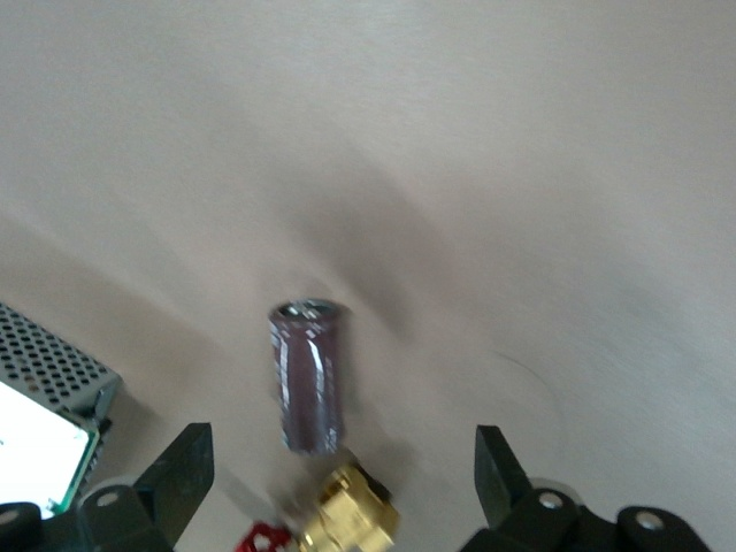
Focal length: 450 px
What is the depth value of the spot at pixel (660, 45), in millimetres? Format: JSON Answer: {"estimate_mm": 156}
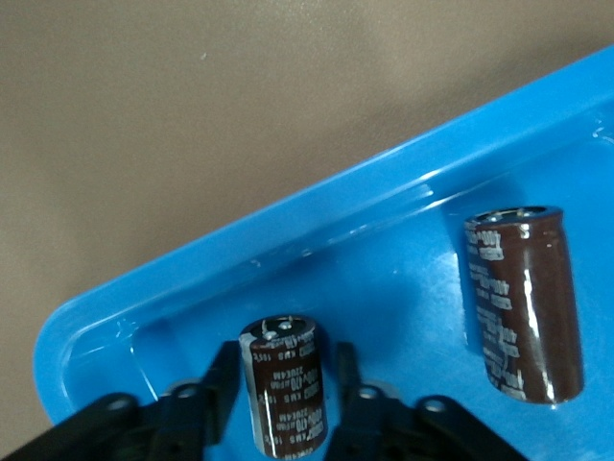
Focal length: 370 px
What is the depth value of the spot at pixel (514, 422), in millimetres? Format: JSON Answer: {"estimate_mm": 152}
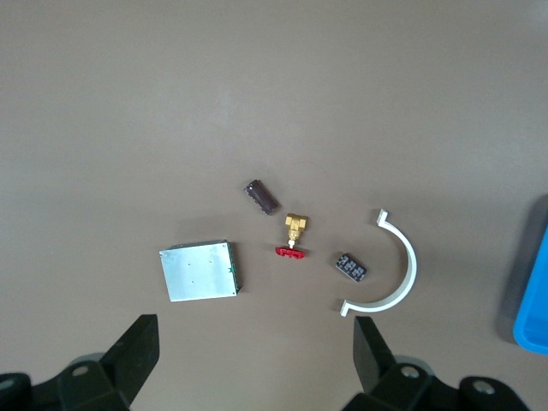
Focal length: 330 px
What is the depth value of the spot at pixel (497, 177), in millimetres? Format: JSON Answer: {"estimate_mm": 537}
